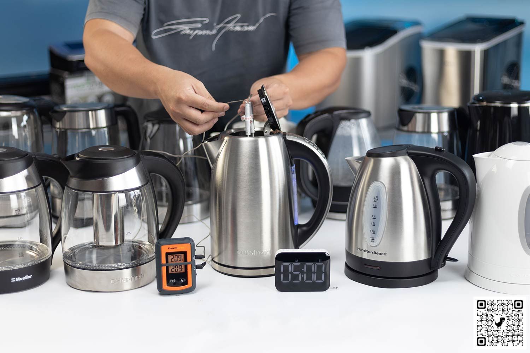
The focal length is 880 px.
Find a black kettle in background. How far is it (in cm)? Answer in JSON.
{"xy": [336, 148], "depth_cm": 176.0}
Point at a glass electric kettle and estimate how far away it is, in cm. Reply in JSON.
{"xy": [115, 217], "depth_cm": 140.8}
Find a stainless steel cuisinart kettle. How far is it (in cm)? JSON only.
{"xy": [260, 196], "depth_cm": 141.2}
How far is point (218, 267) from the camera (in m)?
1.47
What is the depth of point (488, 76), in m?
2.37
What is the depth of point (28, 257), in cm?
143.9
